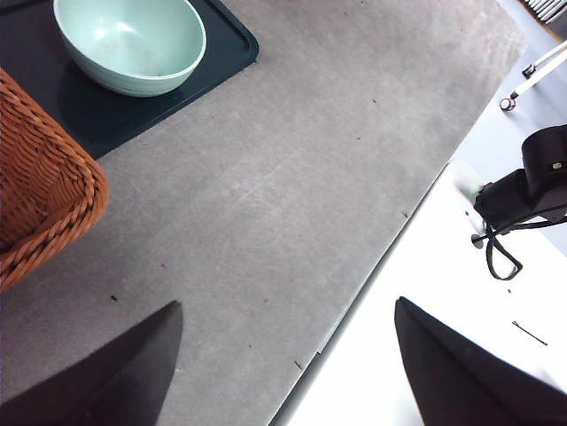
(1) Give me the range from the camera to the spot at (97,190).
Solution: 26.8 centimeters or so.
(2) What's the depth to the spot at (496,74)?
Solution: It's about 69.9 centimeters away.
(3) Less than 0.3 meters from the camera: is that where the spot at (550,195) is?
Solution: no
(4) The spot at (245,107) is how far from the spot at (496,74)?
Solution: My estimate is 50.1 centimeters.
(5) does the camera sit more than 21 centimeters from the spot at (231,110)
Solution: yes
